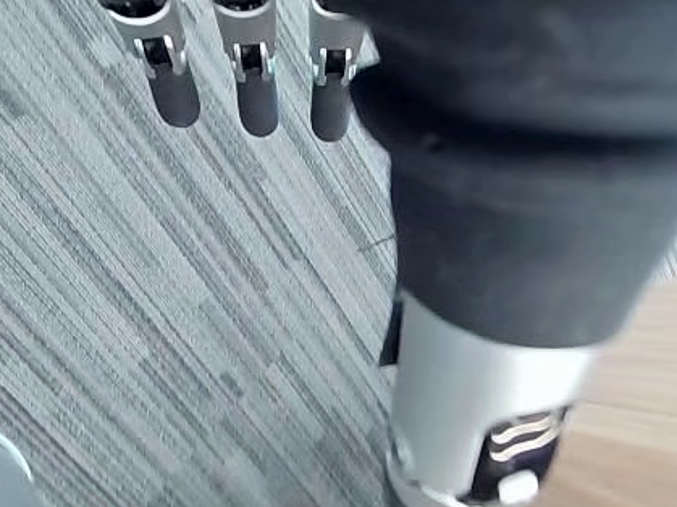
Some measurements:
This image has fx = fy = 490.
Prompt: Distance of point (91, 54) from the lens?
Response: Close to 58.6 centimeters.

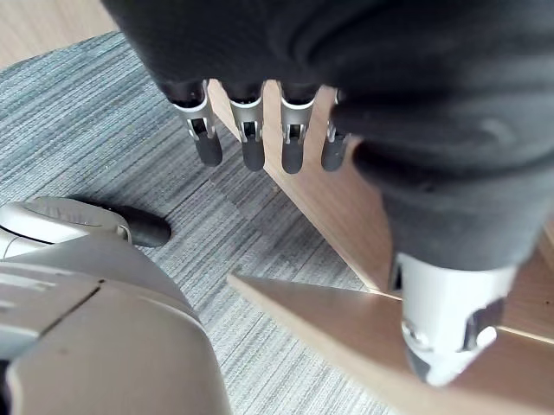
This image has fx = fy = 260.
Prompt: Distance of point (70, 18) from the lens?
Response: Close to 41.1 centimeters.

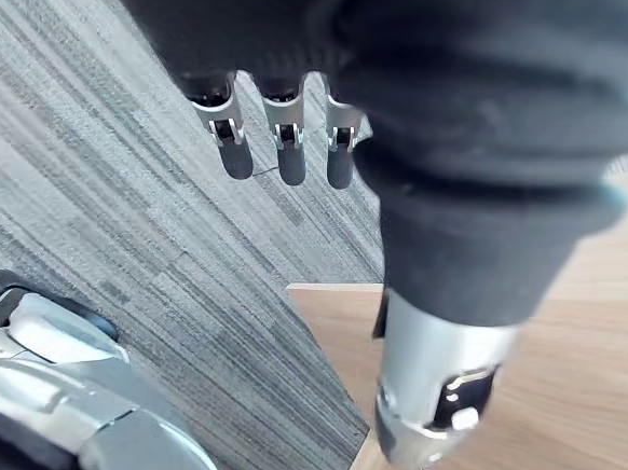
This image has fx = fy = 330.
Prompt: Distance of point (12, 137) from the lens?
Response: Close to 49.2 centimeters.

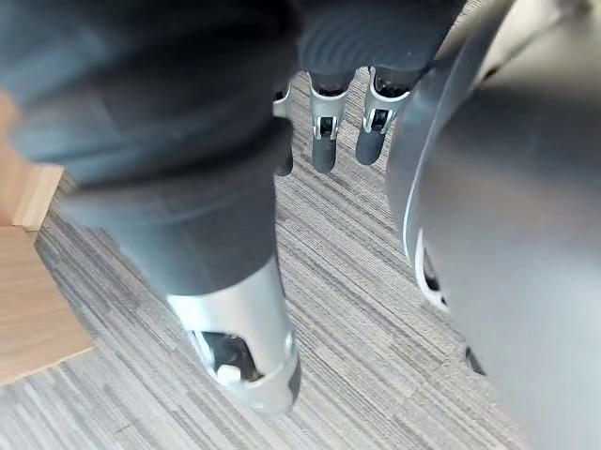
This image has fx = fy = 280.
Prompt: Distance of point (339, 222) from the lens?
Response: Close to 56.5 centimeters.

